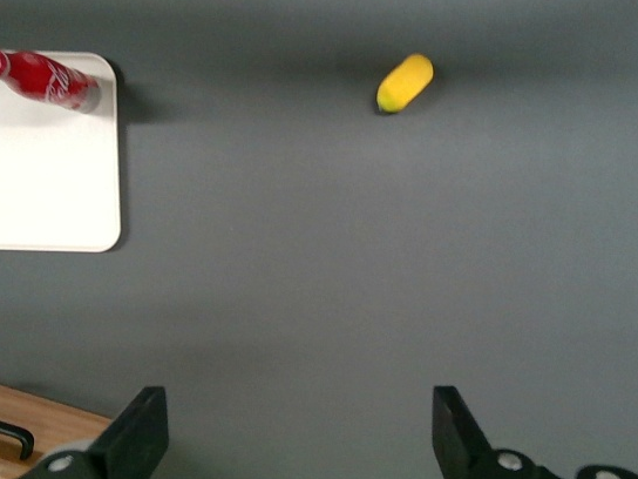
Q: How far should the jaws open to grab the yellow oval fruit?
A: 43mm
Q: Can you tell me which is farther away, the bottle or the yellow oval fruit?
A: the yellow oval fruit
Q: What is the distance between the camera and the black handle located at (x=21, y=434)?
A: 539mm
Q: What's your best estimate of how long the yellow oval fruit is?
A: 87mm
